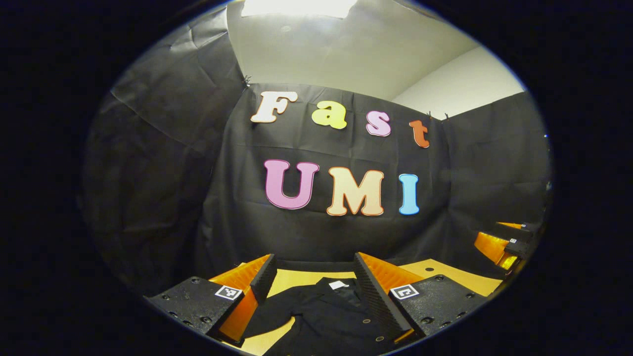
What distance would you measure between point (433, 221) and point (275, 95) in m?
1.489

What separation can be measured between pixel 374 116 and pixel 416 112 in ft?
1.570

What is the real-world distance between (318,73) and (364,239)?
2328 millimetres

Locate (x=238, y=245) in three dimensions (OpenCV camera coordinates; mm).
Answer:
(-453, 436, 752)

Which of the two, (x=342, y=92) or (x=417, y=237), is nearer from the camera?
(x=417, y=237)

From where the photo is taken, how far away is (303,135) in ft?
2.938

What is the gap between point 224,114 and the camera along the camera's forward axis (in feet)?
2.527

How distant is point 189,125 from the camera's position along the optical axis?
0.483 meters

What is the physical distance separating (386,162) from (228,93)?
112.1 centimetres

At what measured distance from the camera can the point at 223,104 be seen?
0.715m

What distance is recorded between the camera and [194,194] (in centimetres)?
61.8

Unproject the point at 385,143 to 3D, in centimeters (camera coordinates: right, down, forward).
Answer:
(45.0, -27.1, 92.4)

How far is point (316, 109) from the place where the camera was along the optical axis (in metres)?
0.937

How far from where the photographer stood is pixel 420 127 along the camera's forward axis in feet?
3.211

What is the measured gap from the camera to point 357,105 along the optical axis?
0.976 meters

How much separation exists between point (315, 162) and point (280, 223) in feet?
1.389

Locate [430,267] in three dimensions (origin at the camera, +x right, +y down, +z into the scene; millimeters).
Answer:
(627, 546, 544)

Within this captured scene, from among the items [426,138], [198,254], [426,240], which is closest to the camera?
[198,254]

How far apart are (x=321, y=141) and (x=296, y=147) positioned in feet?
0.488

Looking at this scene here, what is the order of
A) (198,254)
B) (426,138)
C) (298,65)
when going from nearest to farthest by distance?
1. (198,254)
2. (426,138)
3. (298,65)

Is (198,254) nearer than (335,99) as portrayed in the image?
Yes

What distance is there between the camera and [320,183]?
842mm
